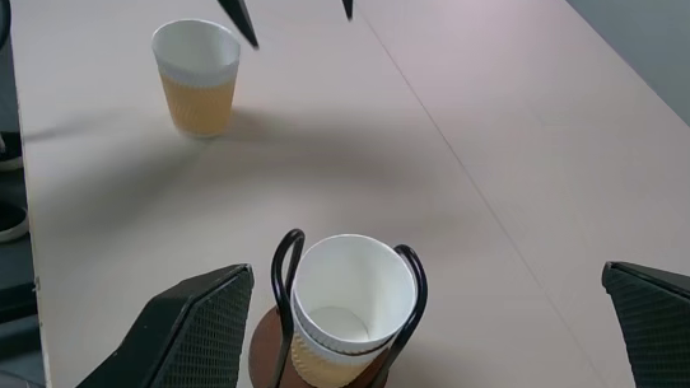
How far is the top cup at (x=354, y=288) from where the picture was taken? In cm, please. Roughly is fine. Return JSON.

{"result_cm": 34}

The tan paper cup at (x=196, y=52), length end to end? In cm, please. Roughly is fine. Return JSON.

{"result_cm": 10}

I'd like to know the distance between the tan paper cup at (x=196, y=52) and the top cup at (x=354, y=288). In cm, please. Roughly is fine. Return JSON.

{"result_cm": 26}

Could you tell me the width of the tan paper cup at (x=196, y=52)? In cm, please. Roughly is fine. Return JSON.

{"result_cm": 6}

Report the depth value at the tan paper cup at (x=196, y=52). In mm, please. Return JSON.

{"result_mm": 438}

